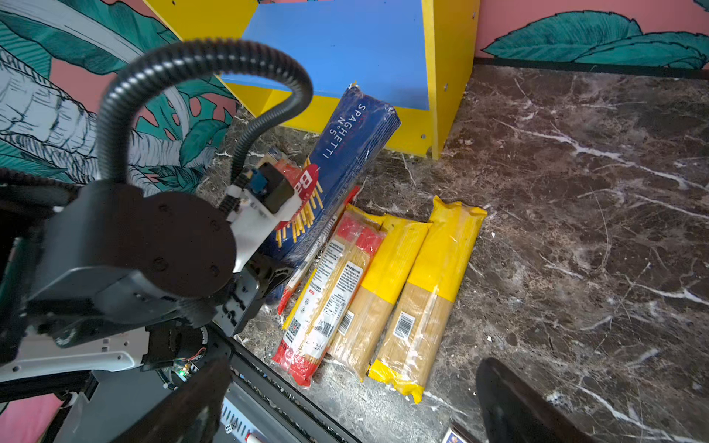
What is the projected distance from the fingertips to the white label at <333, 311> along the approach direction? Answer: 26.6 cm
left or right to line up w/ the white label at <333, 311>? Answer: left
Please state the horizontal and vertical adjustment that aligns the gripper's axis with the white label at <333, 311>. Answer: left by 3.3 cm; down by 22.9 cm
